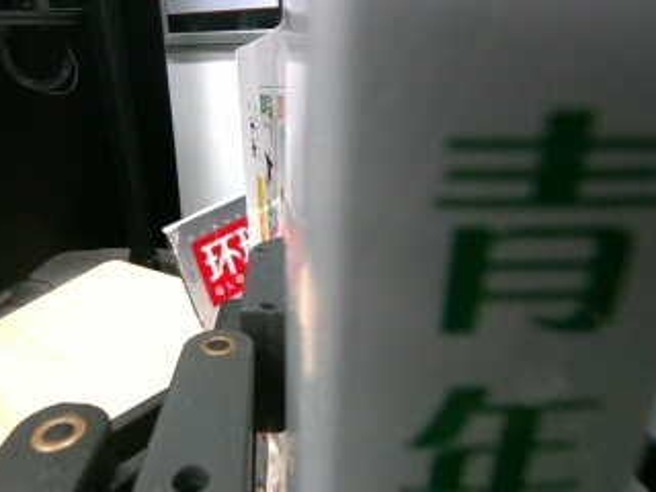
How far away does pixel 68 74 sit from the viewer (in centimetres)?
148.8

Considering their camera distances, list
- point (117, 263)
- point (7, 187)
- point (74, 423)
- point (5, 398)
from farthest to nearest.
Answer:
point (7, 187) → point (117, 263) → point (5, 398) → point (74, 423)

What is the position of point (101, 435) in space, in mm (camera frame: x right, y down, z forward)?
(-33, 28, 62)

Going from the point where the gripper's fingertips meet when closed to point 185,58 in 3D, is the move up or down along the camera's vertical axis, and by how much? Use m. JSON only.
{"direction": "up", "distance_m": 0.755}

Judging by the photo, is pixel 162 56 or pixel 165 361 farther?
pixel 162 56

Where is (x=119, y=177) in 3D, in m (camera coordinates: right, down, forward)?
(-0.802, -0.265, 1.642)

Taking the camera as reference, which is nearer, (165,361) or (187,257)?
(187,257)

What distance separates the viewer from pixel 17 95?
137.3cm

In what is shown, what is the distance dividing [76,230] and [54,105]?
50.3cm

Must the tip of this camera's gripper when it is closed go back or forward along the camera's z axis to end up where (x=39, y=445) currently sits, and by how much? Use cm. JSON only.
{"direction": "back", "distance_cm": 5.4}

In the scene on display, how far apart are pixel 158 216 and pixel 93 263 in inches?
14.06

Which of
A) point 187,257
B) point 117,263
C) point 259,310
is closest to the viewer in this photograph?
point 259,310

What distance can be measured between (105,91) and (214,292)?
1.519 metres

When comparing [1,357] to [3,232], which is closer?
[1,357]

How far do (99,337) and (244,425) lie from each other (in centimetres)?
61.9

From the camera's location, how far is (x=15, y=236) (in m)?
1.505

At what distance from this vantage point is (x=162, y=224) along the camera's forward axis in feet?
5.760

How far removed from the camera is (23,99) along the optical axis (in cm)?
139.3

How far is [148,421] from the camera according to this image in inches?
3.02

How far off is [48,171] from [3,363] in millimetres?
1257

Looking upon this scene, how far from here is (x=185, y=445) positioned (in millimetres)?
59

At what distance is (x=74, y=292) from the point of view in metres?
0.693

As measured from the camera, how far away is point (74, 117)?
5.162ft

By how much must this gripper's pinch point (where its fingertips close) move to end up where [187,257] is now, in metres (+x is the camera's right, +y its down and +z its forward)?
(-0.090, -0.001, 0.171)

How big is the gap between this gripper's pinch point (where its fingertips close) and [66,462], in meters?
0.068

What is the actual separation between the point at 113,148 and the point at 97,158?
0.517 feet

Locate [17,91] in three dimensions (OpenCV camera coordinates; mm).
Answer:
(-1027, -514, 1369)
